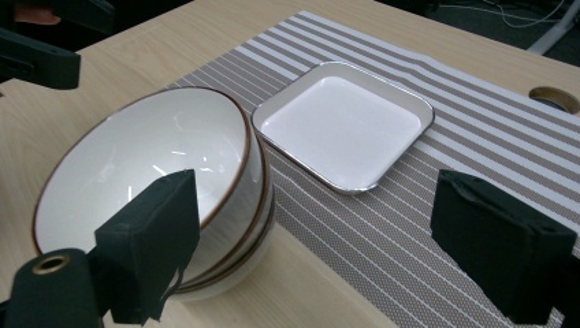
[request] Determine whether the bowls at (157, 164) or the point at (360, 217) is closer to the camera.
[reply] the bowls at (157, 164)
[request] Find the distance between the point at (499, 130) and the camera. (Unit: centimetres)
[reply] about 30.8 centimetres
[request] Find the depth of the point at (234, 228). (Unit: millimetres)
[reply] about 141 millimetres
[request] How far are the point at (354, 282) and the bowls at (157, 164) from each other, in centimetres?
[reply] about 16.5 centimetres
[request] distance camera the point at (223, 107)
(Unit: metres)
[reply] about 0.172 metres
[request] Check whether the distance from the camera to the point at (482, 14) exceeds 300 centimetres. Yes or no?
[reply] no
